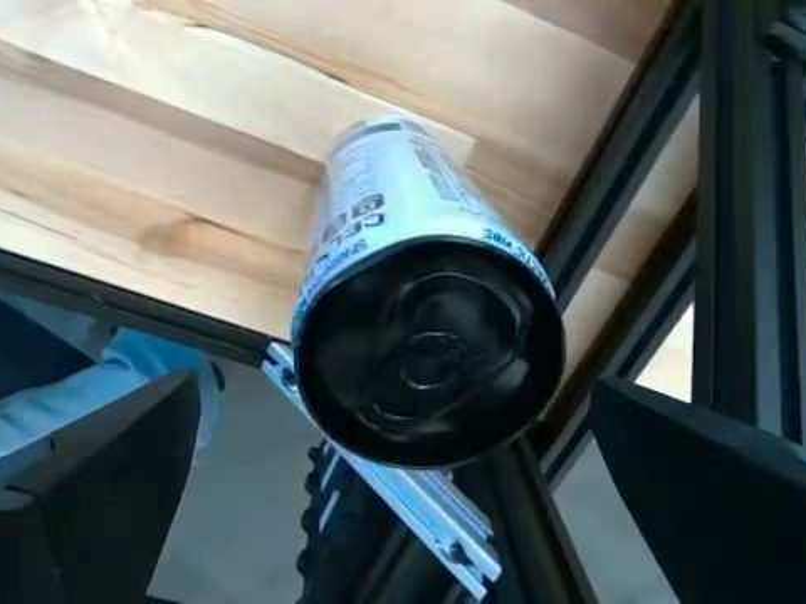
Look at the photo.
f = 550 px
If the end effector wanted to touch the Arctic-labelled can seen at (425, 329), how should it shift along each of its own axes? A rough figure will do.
0 cm right, 1 cm up and 1 cm forward.
